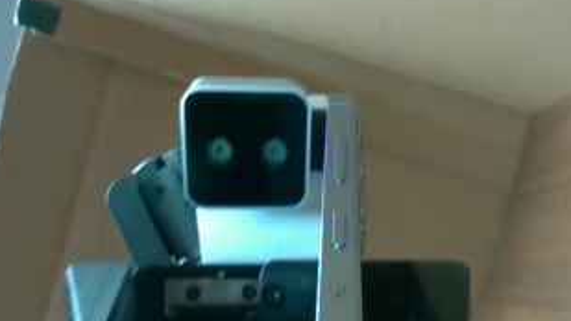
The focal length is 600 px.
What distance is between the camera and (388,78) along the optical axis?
34.23 inches

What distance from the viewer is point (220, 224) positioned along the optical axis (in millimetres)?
219

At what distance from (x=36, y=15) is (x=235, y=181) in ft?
2.583

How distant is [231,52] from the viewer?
0.896 metres

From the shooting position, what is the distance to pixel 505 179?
862 millimetres

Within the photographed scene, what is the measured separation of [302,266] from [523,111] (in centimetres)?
74.4

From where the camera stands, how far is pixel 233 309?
8.00 inches

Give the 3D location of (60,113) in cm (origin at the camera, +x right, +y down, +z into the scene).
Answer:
(-32.7, -6.6, 92.0)

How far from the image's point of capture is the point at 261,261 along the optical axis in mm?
217

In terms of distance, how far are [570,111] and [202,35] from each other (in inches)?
20.17

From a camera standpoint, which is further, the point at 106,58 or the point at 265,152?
the point at 106,58

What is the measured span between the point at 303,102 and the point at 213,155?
3.5 centimetres

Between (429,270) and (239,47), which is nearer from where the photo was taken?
(429,270)

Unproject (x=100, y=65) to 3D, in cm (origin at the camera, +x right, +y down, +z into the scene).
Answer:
(-26.7, -13.7, 92.0)

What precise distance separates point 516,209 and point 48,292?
699 millimetres

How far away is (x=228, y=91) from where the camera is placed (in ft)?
0.657

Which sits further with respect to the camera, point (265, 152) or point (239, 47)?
point (239, 47)

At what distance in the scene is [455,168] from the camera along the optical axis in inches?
34.23

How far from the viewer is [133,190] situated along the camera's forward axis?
293mm

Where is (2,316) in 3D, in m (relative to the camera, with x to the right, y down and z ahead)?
(-0.423, 0.237, 0.922)

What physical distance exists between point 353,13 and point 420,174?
0.282 m
